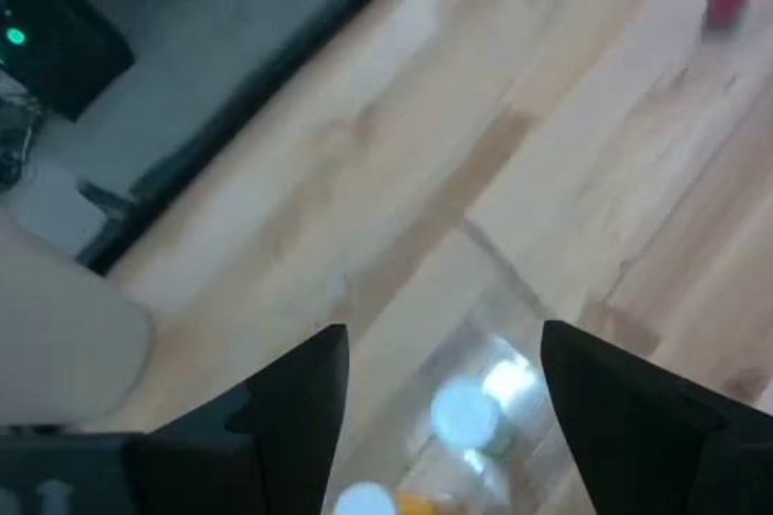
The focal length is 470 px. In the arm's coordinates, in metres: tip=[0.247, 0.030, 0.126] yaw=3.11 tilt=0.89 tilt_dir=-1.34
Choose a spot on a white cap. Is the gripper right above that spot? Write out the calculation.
White cap: at (467, 417)
Going straight down, the gripper lands at: (489, 406)
Error right in the image ~ -0.009 m
Error up in the image ~ -0.003 m
Image right, in the arm's axes = (cos(yaw), sin(yaw)) = (cos(3.11), sin(3.11)) = (-1.000, 0.032)
Image up, in the arm's axes = (-sin(yaw), cos(yaw)) = (-0.032, -1.000)
Move = error right * image right + error up * image up = -0.009 * (-1.000, 0.032) + (-0.003) * (-0.032, -1.000) = (0.009, 0.003) m
Target = tip + move = (0.247, 0.030) + (0.009, 0.003) = (0.256, 0.033) m
Distance to move = sqrt(0.009**2 + 0.003**2) = 0.009 m
Lined up (within 0.02 m)? 0.009 < 0.02, so yes
